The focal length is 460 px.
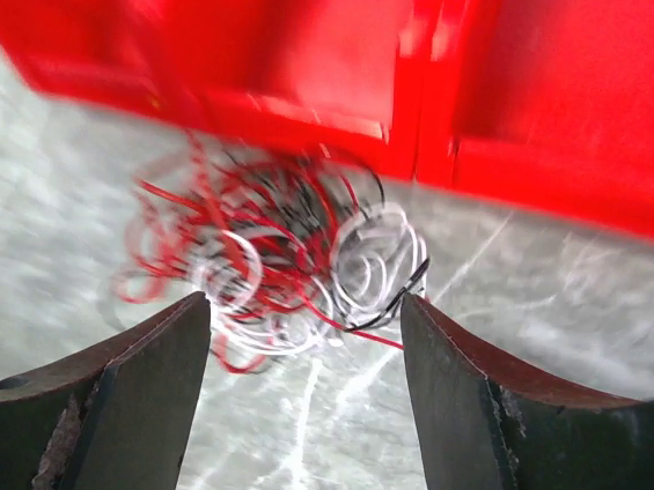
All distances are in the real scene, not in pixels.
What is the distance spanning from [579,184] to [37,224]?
33.4 centimetres

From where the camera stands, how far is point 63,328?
12.21 inches

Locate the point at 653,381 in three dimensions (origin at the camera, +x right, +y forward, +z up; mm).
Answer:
(141, 196, -59)

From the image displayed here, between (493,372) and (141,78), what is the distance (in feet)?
0.71

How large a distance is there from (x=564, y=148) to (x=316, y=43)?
0.14m

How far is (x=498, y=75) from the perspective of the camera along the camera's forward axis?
21.4 cm

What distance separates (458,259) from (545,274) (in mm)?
39

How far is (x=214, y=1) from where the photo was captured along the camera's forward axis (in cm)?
20.0

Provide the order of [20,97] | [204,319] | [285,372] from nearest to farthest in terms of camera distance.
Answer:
[204,319] → [285,372] → [20,97]

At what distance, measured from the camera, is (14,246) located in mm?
325

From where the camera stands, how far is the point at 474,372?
83mm

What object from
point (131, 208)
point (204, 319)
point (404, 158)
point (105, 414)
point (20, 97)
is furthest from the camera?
point (20, 97)

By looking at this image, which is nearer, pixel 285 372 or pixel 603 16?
pixel 603 16

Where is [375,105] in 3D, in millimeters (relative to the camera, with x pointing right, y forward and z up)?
(25, 234, 72)

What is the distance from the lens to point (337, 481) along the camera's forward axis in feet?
0.80

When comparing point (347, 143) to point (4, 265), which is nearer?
point (347, 143)

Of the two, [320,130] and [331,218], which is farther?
[331,218]

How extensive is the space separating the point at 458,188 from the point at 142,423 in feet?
0.49

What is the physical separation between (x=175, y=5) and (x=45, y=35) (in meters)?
0.13

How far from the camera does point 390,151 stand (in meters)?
0.19

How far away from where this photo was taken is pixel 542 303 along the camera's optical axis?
210mm

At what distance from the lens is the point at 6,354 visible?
32.9cm

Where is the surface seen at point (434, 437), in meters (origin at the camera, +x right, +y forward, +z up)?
(0.025, 0.104, -0.044)
